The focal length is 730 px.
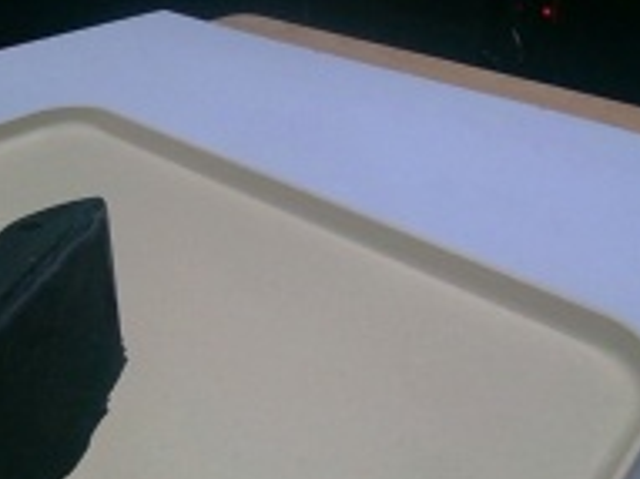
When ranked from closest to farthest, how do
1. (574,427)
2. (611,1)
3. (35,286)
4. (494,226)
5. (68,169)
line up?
(35,286) < (574,427) < (494,226) < (68,169) < (611,1)

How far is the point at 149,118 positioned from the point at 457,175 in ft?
0.668

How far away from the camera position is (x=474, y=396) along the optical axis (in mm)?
253

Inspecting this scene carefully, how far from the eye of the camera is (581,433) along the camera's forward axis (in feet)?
0.776

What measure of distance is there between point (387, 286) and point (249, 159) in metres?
0.147

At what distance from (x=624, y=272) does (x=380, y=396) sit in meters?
0.136

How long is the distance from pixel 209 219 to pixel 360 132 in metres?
0.136

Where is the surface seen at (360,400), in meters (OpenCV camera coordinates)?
(0.014, 0.055, 0.254)

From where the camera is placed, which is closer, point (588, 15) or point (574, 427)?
point (574, 427)

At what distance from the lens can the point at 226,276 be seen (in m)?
0.316

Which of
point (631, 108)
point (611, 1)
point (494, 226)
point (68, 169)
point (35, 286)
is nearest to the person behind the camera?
point (35, 286)

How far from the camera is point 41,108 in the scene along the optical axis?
486 mm

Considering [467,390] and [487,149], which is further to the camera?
[487,149]

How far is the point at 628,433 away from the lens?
0.234m

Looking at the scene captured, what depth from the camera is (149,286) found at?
12.22 inches

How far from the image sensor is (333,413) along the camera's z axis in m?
0.248

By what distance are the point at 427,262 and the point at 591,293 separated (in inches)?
2.77

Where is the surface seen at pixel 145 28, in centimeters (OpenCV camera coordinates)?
(-15.6, -19.0, 64.8)

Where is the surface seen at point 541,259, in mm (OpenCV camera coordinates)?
(100, 9, 329)

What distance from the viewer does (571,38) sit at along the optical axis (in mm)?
1865

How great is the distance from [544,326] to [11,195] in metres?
0.271

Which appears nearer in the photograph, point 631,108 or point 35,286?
point 35,286

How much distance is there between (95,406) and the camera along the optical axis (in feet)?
0.294
